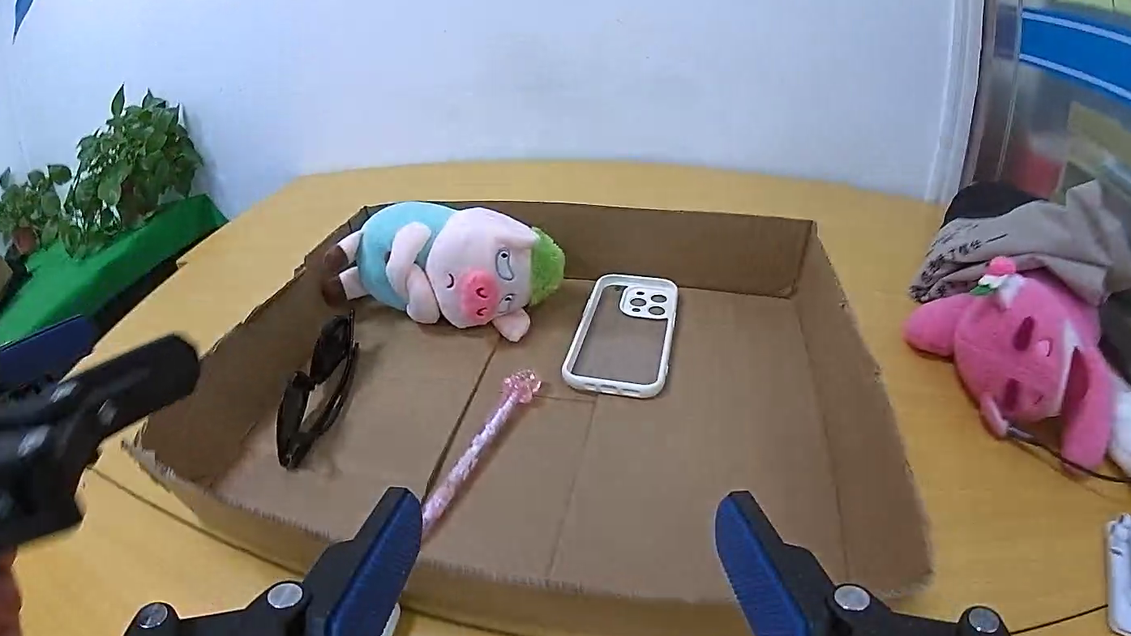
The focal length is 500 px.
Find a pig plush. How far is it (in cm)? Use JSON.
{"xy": [466, 269], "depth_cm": 37.8}
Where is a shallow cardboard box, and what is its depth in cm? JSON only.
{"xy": [579, 532], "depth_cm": 27.2}
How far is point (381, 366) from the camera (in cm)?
39.4
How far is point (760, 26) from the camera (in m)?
0.64
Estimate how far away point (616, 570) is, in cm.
25.2
